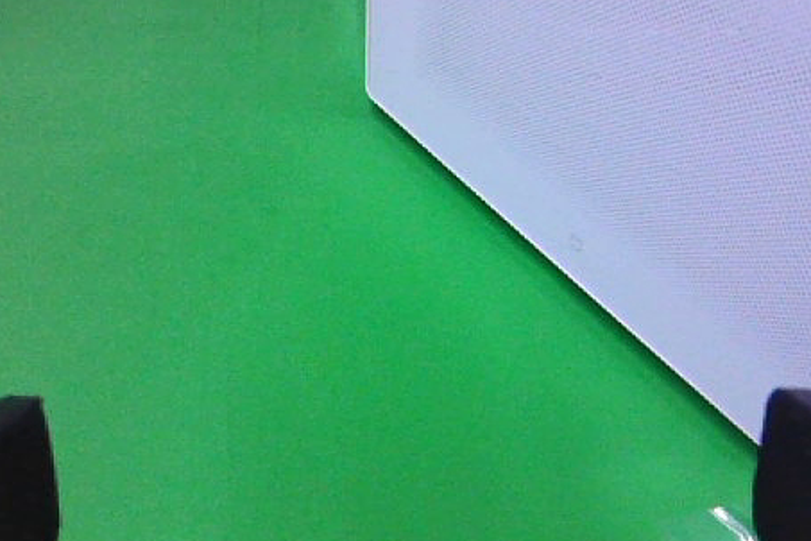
1. After going 30 cm forward, am I still short of the green cloth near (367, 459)? True or false?
False
2. how much left or right till im lined up with the green cloth
Tell me briefly.
Estimate: 1.5 cm to the left.
